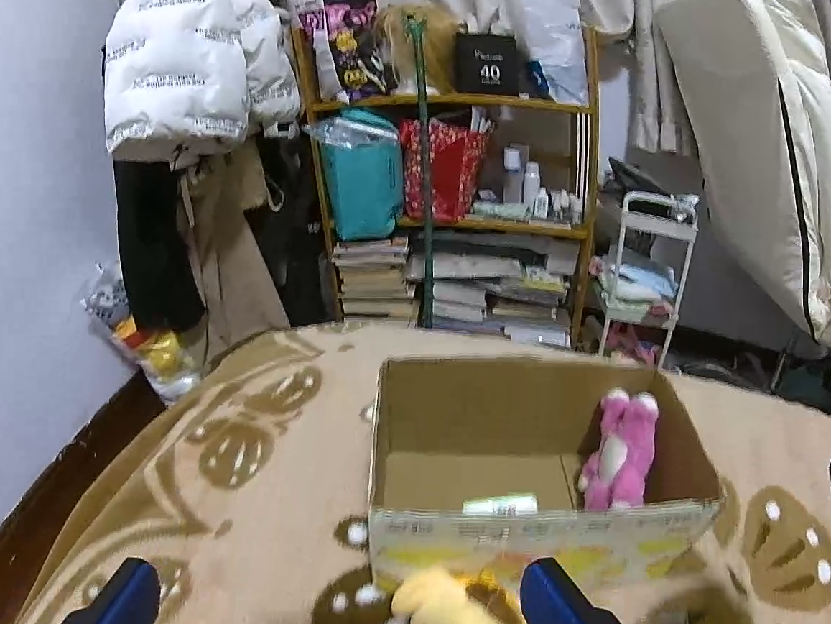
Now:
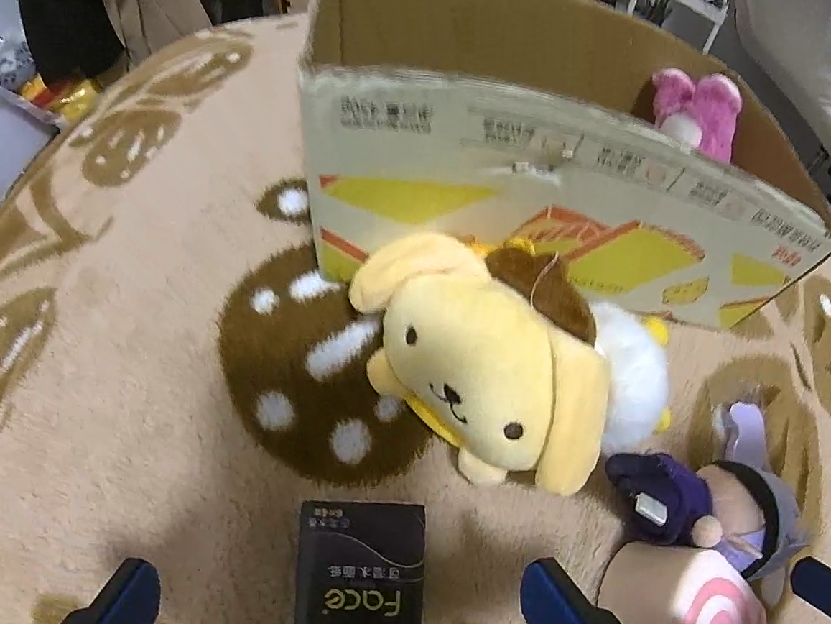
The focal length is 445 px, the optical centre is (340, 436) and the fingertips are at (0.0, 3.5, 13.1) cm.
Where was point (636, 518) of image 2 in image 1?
out of view
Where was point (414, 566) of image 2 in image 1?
out of view
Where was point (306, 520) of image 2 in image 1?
out of view
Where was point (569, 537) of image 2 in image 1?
out of view
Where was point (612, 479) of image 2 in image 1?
out of view
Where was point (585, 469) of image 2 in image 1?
out of view
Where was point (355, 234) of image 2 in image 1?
[395, 571]
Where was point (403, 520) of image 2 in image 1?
out of view
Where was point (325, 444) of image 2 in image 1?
out of view
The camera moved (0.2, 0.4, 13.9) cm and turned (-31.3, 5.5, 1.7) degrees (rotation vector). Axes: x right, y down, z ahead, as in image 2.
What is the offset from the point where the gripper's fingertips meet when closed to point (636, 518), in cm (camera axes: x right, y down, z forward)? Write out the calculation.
Match in image 1: out of view, so can't triangulate
Depth by eye ≈ 14.1 cm
Right of the camera ≈ 11.4 cm
Down from the camera ≈ 3.2 cm
From the fingertips = (right, down, depth) − fingertips = (11.4, 3.2, 14.1) − (0.0, 3.5, 13.1) = (11.4, -0.3, 1.0) cm
Would closing now pinch that exact spot? no
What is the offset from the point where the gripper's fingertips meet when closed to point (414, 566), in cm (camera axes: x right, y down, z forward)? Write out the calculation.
Match in image 1: out of view, so can't triangulate
Depth by eye ≈ 14.9 cm
Right of the camera ≈ 2.6 cm
Down from the camera ≈ 4.5 cm
From the fingertips = (right, down, depth) − fingertips = (2.6, 4.5, 14.9) − (0.0, 3.5, 13.1) = (2.6, 1.0, 1.8) cm
Would closing now pinch that exact spot? maybe
